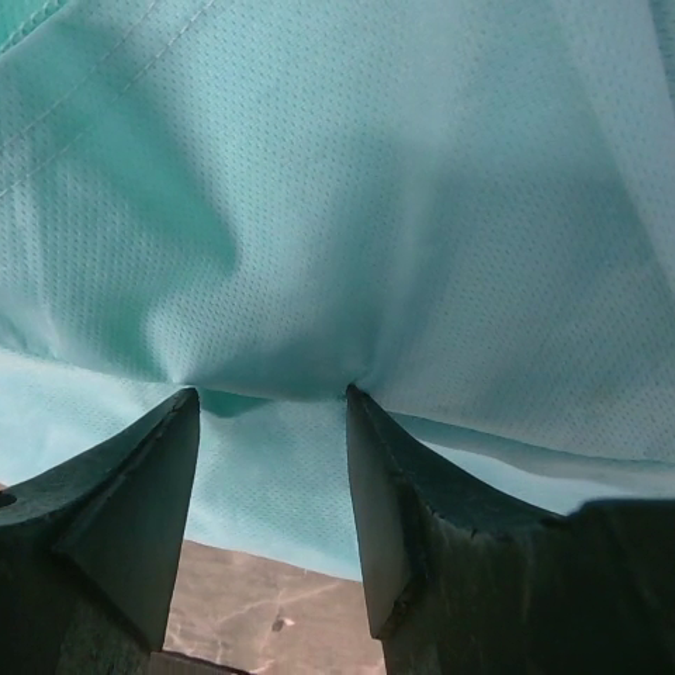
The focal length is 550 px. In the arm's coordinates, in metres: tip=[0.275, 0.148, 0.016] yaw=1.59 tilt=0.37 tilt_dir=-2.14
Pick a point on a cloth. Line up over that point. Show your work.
Cloth: at (453, 207)
Where the gripper would land: (276, 393)
Error right in the picture: about 0.037 m
Error up in the picture: about 0.057 m
Picture right, in the arm's axes = (cos(yaw), sin(yaw)) = (cos(1.59), sin(1.59)) = (-0.019, 1.000)
Picture up, in the arm's axes = (-sin(yaw), cos(yaw)) = (-1.000, -0.019)
Move = error right * picture right + error up * picture up = 0.037 * (-0.019, 1.000) + 0.057 * (-1.000, -0.019) = (-0.058, 0.036) m
Target = tip + move = (0.275, 0.148) + (-0.058, 0.036) = (0.217, 0.184) m
Distance to move = sqrt((-0.058)^2 + 0.036^2) = 0.068 m
Lined up already (within 0.02 m)? 0.068 >= 0.02, so no
